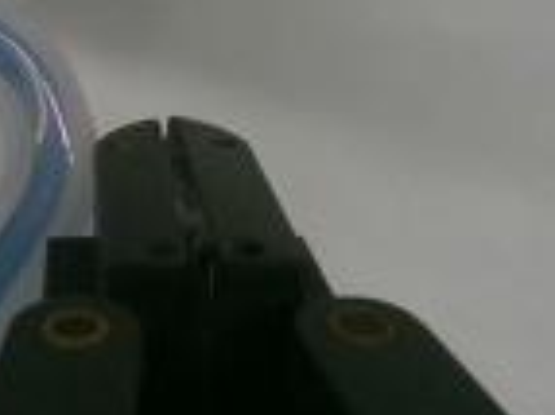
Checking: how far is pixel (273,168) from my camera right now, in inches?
6.4 inches
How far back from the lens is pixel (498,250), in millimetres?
166 millimetres
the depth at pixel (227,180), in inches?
3.8 inches
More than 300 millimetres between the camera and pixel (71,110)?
no
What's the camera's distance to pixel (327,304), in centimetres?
8.1 centimetres
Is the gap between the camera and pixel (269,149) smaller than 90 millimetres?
no
